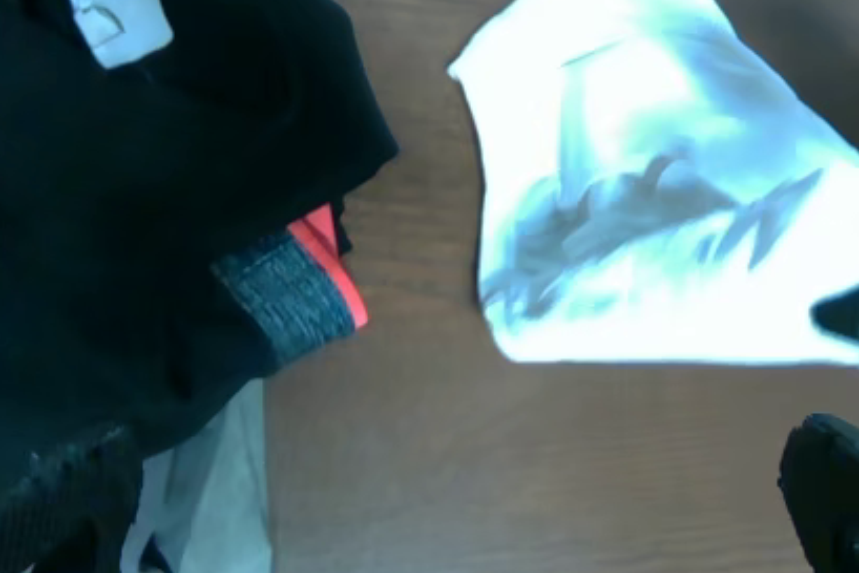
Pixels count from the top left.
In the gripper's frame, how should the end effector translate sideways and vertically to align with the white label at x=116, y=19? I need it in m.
0.121 m to the left / 0.028 m up
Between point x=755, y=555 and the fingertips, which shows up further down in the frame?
point x=755, y=555
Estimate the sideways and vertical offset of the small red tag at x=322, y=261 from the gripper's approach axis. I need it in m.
0.061 m to the left / 0.076 m down
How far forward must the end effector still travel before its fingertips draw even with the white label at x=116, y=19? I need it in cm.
17.0 cm
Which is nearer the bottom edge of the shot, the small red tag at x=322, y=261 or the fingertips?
the fingertips
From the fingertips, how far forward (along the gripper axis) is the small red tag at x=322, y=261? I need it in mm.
183 mm
